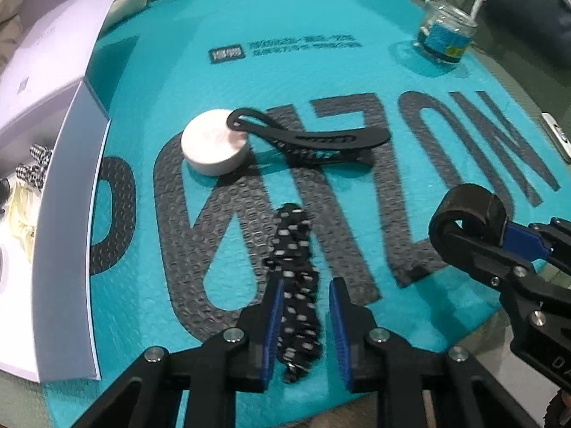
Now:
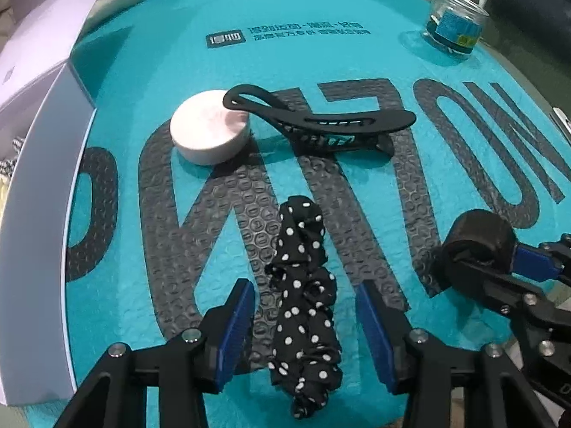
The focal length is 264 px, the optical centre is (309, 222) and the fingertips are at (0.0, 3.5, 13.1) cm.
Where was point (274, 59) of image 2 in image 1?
[271, 75]
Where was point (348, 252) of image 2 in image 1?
[330, 250]
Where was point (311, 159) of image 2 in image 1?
[302, 170]
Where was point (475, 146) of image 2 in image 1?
[454, 155]
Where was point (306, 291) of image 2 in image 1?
[295, 280]
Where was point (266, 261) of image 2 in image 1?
[263, 256]
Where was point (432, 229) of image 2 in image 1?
[405, 230]
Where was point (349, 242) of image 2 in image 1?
[331, 241]
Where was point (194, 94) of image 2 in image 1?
[200, 112]
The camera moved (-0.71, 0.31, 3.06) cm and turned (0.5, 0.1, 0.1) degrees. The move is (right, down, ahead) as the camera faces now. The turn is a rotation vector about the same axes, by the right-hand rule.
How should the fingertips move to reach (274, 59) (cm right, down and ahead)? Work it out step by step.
Match in image 1: (271, 75)
Lens distortion: too large to triangulate
Depth by eye ≈ 21.2 cm
Right of the camera ≈ -3.3 cm
Down from the camera ≈ -15.3 cm
Offset = (right, down, depth) - fingertips = (-3.3, -15.3, 21.2) - (0.0, 3.5, 13.1) = (-3.3, -18.8, 8.1) cm
Is that point where the fingertips would close? no
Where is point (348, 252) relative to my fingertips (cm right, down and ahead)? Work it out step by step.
Match in image 1: (330, 250)
Lens distortion: small
With the camera's turn undone = (330, 250) rotated by (-0.5, -0.1, -0.1) degrees = (330, 252)
Parallax in x = 330 - 348 = -18 px
Pixels from centre = 330 - 309 = 21 px
Depth = (focal length × move right - pixels from centre × move ahead) / parallax = (264 × (-0.71) - 21 × 3.06) / (-18) = (-187.44 - 64.26) / (-18) = -251.7 / (-18) = 14.0 cm
Right of the camera = (x - centre x) × depth / focal length = (348 - 309) × 14.0 / 264 = 2.1 cm
Down from the camera = (y - centre y) × depth / focal length = (252 - 222) × 14.0 / 264 = 1.6 cm
Offset = (right, down, depth) - fingertips = (2.1, 1.6, 14.0) - (0.0, 3.5, 13.1) = (2.1, -1.9, 0.9) cm
Is that point where the fingertips would close? maybe
